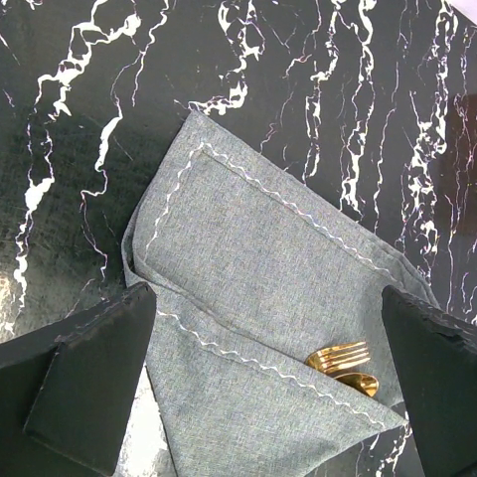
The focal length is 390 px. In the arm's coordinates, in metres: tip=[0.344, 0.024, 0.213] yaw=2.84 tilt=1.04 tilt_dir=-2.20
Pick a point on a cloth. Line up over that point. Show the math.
Cloth: pixel (264, 277)
Going straight down, the gripper lands at: (162, 283)
Error right in the picture: about 0.099 m
Error up in the picture: about 0.006 m
Picture right, in the arm's axes = (cos(yaw), sin(yaw)) = (cos(2.84), sin(2.84)) = (-0.955, 0.297)
Picture up, in the arm's axes = (-sin(yaw), cos(yaw)) = (-0.297, -0.955)
Move = error right * picture right + error up * picture up = 0.099 * (-0.955, 0.297) + 0.006 * (-0.297, -0.955) = (-0.096, 0.024) m
Goal = tip + move = (0.344, 0.024) + (-0.096, 0.024) = (0.248, 0.048) m
Distance to move = sqrt((-0.096)^2 + 0.024^2) = 0.099 m
Lined up before moving (within 0.02 m)? 0.099 >= 0.02, so no
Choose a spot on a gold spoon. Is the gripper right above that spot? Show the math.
Gold spoon: pixel (361, 382)
Going straight down, the gripper lands at: (162, 283)
Error right in the picture: about 0.204 m
Error up in the picture: about -0.101 m
Picture right, in the arm's axes = (cos(yaw), sin(yaw)) = (cos(2.84), sin(2.84)) = (-0.955, 0.297)
Picture up, in the arm's axes = (-sin(yaw), cos(yaw)) = (-0.297, -0.955)
Move = error right * picture right + error up * picture up = 0.204 * (-0.955, 0.297) + (-0.101) * (-0.297, -0.955) = (-0.165, 0.157) m
Goal = tip + move = (0.344, 0.024) + (-0.165, 0.157) = (0.179, 0.181) m
Distance to move = sqrt((-0.165)^2 + 0.157^2) = 0.228 m
Lined up (within 0.02 m)? 0.228 >= 0.02, so no
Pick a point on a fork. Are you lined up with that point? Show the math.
Fork: pixel (330, 360)
Going straight down, the gripper lands at: (162, 283)
Error right in the picture: about 0.173 m
Error up in the picture: about -0.078 m
Picture right, in the arm's axes = (cos(yaw), sin(yaw)) = (cos(2.84), sin(2.84)) = (-0.955, 0.297)
Picture up, in the arm's axes = (-sin(yaw), cos(yaw)) = (-0.297, -0.955)
Move = error right * picture right + error up * picture up = 0.173 * (-0.955, 0.297) + (-0.078) * (-0.297, -0.955) = (-0.142, 0.126) m
Goal = tip + move = (0.344, 0.024) + (-0.142, 0.126) = (0.202, 0.150) m
Distance to move = sqrt((-0.142)^2 + 0.126^2) = 0.190 m
Lined up (within 0.02 m)? 0.190 >= 0.02, so no
